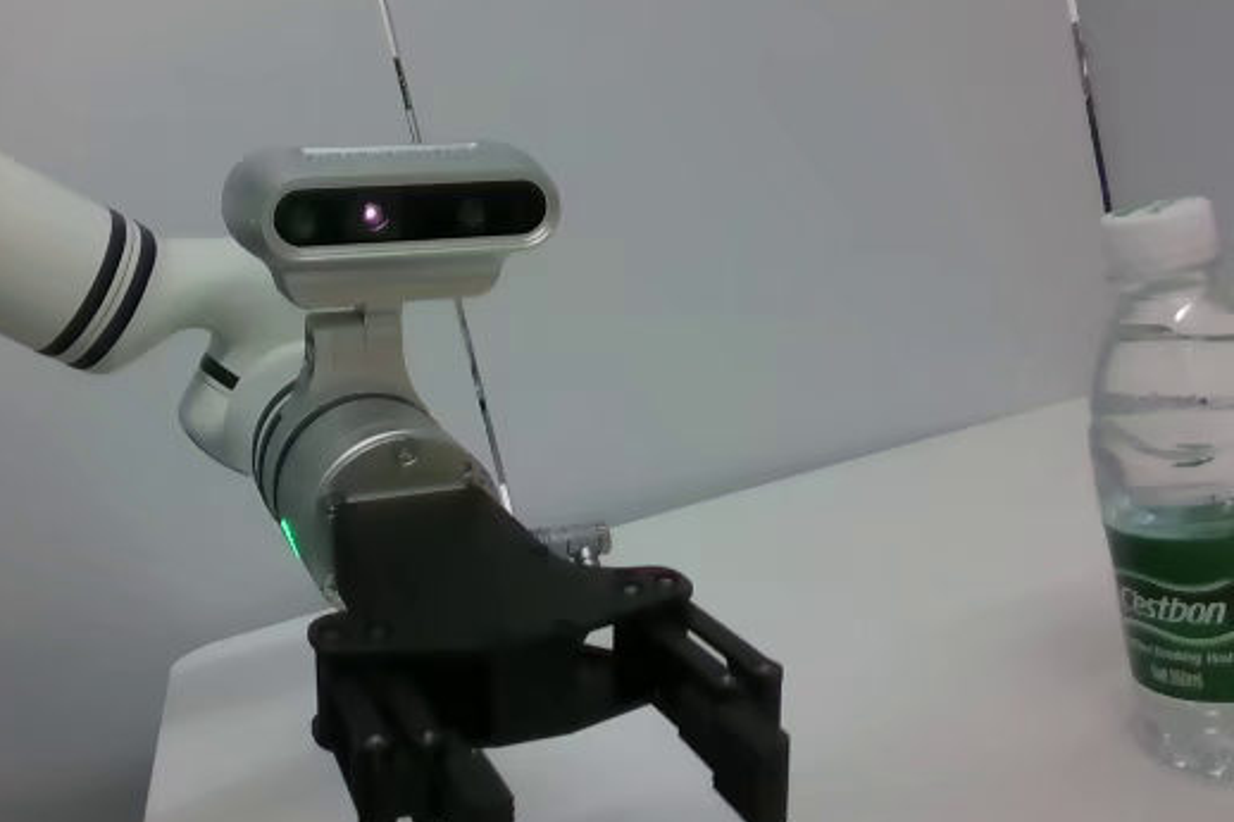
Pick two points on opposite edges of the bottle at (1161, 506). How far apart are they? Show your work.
Real size ≈ 17.8 cm
Opposite edges: (1161, 203), (1161, 758)
Apparent size = 758 - 203 = 555 px
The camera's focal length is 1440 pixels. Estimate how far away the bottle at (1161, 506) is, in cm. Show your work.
Distance from the camera = focal length × real size / apparent size = 1440 × 17.8 / 555 = 46.2 cm
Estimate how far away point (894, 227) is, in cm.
87.5
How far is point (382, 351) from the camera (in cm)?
42.4
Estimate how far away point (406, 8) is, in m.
0.81
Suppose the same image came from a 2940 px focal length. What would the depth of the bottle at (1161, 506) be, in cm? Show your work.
Distance from the camera = focal length × real size / apparent size = 2940 × 17.8 / 555 = 94.3 cm
